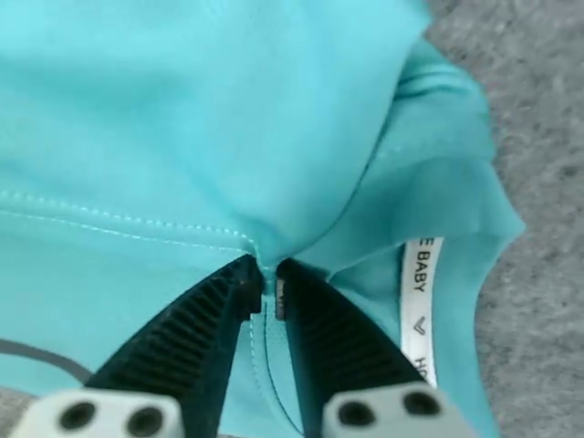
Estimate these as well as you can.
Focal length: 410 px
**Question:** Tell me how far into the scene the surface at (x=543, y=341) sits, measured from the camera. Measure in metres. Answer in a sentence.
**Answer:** From the lens, the surface at (x=543, y=341) is about 0.145m away.

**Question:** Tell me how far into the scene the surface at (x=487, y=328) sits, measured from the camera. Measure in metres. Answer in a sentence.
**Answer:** From the lens, the surface at (x=487, y=328) is about 0.141m away.

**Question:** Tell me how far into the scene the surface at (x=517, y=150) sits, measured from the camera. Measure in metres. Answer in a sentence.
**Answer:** From the lens, the surface at (x=517, y=150) is about 0.107m away.

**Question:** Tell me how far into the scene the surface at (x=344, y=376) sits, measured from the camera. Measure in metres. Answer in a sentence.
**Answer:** From the lens, the surface at (x=344, y=376) is about 0.086m away.

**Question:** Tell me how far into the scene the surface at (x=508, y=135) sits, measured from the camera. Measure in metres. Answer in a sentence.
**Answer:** From the lens, the surface at (x=508, y=135) is about 0.105m away.

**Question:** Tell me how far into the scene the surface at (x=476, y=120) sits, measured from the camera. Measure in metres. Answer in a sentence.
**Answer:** From the lens, the surface at (x=476, y=120) is about 0.102m away.

